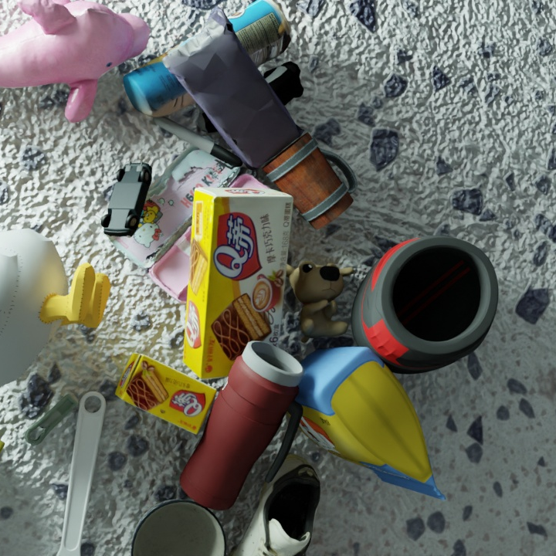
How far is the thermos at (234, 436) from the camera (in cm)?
85.9
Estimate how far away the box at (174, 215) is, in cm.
94.2
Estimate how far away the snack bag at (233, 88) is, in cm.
90.3
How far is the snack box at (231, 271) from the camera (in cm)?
88.3
